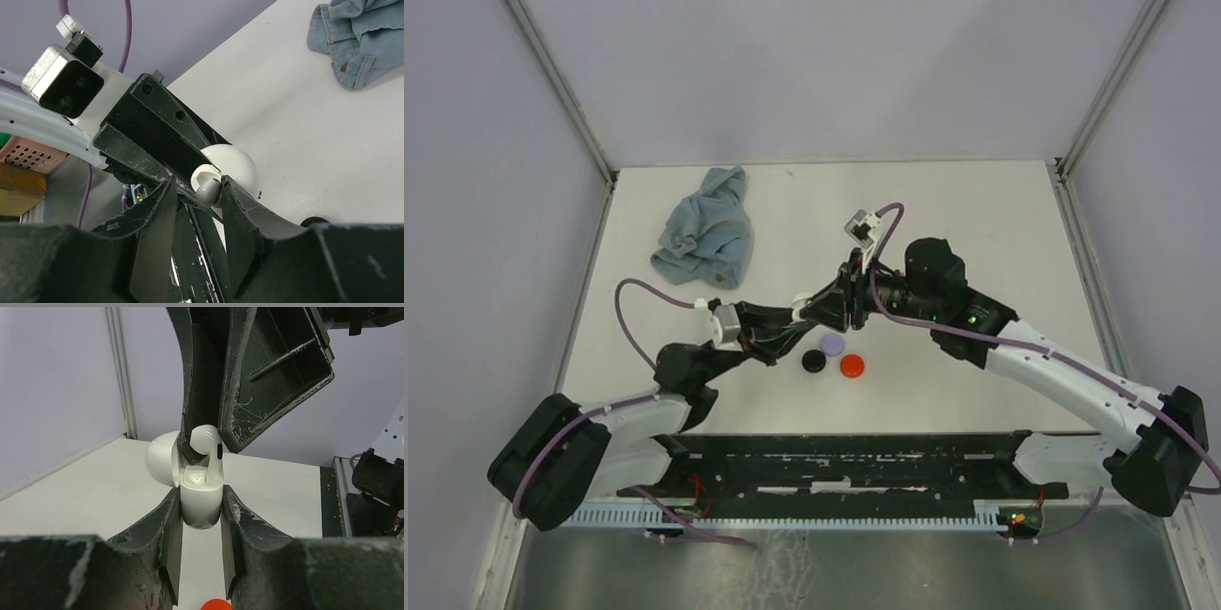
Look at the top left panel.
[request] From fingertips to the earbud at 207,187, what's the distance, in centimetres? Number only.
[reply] 1.1
